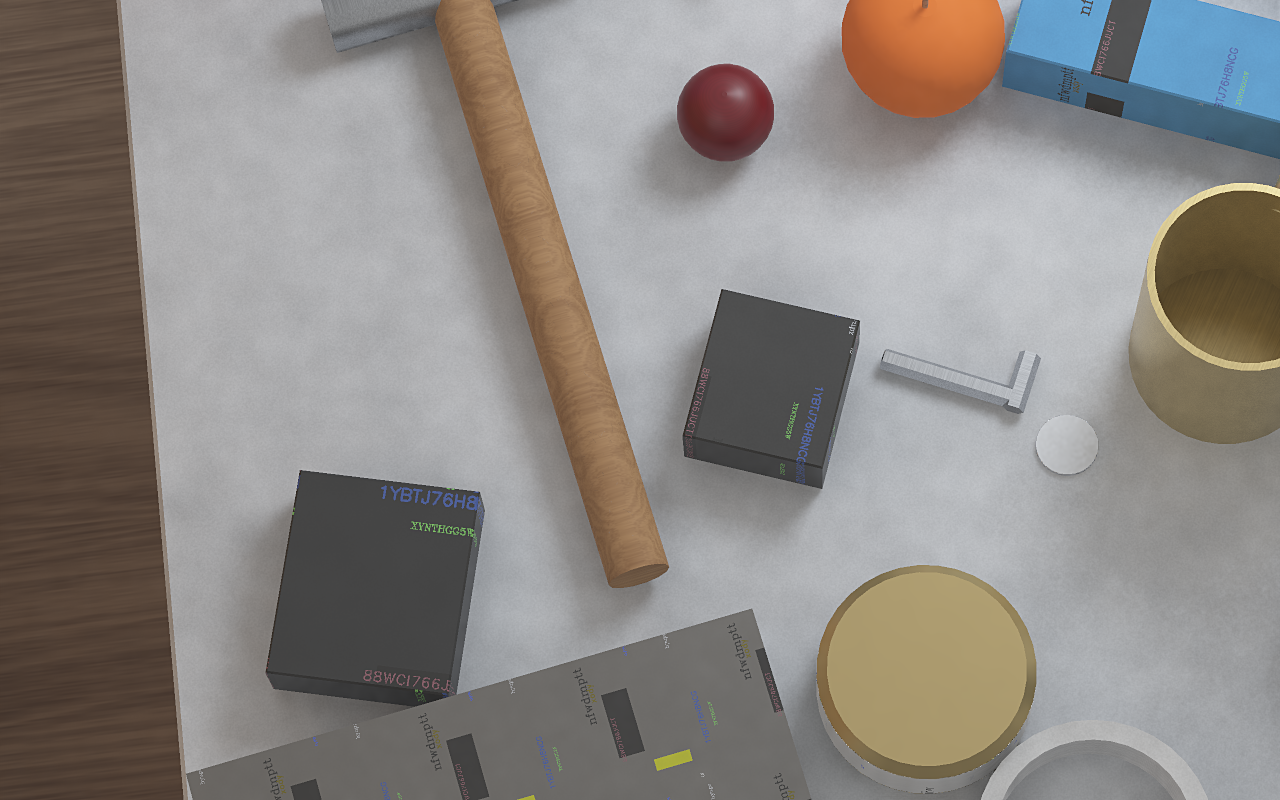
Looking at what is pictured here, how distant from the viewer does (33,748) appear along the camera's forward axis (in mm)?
2583

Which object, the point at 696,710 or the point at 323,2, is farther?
the point at 323,2

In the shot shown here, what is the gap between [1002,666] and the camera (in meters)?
1.572

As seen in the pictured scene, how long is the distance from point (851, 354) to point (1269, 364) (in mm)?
172

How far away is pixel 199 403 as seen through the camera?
1.654m

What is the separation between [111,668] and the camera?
8.520 feet

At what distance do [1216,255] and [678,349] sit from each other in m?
0.219

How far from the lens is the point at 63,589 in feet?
8.577

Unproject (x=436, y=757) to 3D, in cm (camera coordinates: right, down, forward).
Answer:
(-7.8, 13.8, 157.2)

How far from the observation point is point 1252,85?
1.637 m

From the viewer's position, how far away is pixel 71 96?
2719 millimetres

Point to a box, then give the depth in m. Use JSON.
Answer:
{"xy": [771, 388], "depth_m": 1.616}

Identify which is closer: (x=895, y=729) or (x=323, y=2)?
(x=895, y=729)

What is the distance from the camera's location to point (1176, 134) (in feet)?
5.490

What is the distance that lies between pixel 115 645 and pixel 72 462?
127 mm

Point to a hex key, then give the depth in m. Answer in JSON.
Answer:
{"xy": [967, 381], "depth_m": 1.636}

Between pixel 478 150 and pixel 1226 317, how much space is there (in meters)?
0.310

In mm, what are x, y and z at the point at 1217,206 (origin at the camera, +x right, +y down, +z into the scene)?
(223, -75, 1579)
